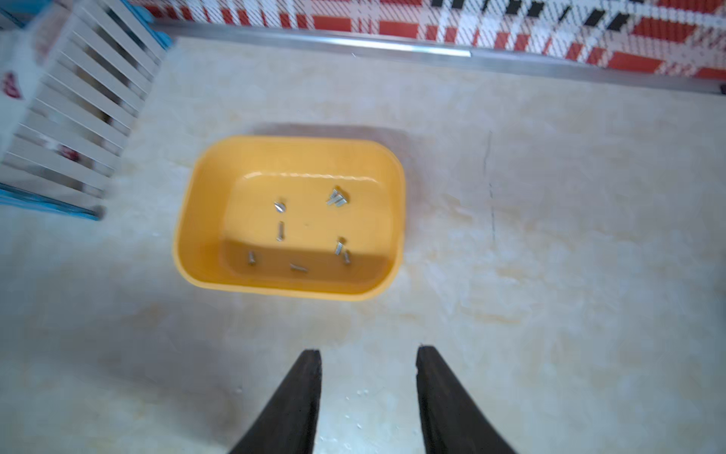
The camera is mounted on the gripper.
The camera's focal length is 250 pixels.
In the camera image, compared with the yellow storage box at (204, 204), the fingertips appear lower.
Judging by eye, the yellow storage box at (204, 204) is 30.7 cm from the camera.
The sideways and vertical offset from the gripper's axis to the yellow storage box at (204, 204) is 19.6 cm to the left and 2.9 cm down.
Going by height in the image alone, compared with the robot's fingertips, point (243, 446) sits lower.
